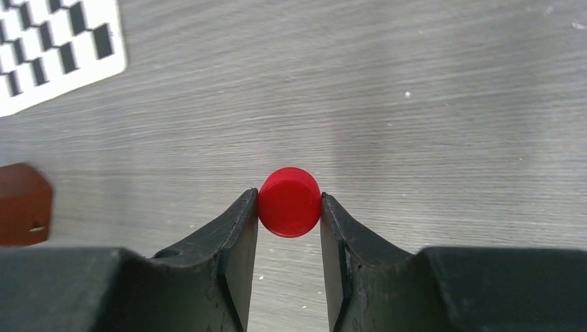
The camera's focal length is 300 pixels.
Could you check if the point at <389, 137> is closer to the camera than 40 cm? yes
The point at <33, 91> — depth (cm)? about 41.9 cm
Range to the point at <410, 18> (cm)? about 20.2 cm
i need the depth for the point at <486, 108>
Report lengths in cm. about 19.0 cm
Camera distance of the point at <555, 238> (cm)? about 18.5 cm
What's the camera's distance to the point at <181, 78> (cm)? about 29.7 cm
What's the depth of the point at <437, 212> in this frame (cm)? about 21.2 cm
